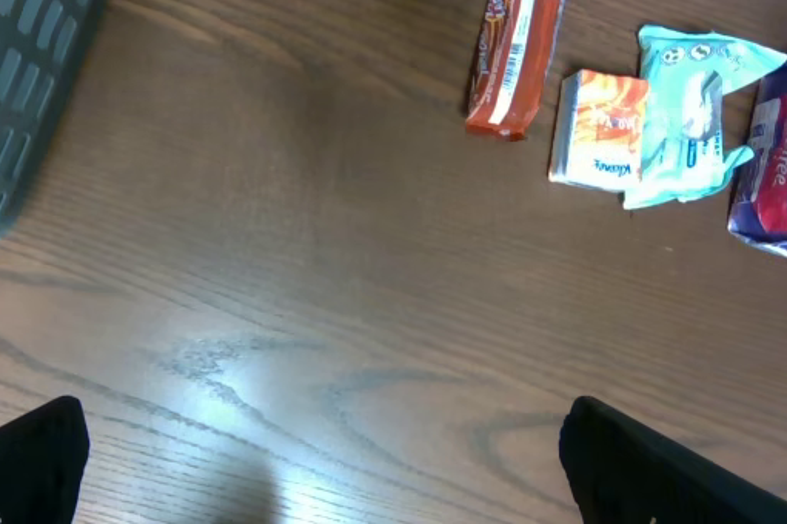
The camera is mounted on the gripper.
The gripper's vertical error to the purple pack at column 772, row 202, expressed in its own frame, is 1.7 in down.
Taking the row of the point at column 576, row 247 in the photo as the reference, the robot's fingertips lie below it.
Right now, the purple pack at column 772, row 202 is 15.0 in from the gripper tips.
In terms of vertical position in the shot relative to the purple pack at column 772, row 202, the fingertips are further down.
